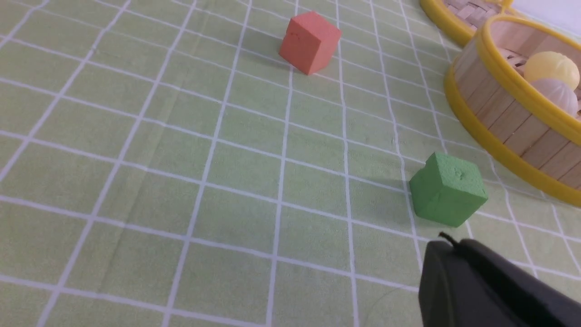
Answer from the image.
**Question:** need width of the green cube
[A] 22.1 centimetres
[B] 5.1 centimetres
[C] 10.6 centimetres
**Answer:** B

**Question:** the depth at the basket @ <525, 131>?
[A] 35.0 centimetres
[B] 121.9 centimetres
[C] 18.8 centimetres
[D] 65.3 centimetres
**Answer:** A

